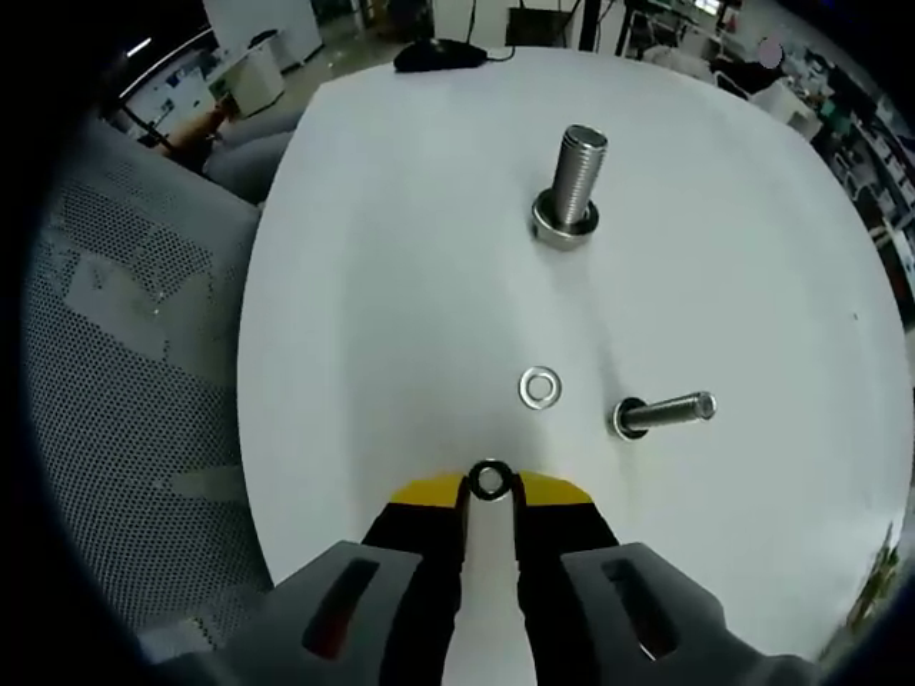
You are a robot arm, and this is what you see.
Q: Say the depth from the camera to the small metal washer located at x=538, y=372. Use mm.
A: 134 millimeters
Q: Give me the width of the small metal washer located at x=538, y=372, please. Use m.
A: 0.019 meters
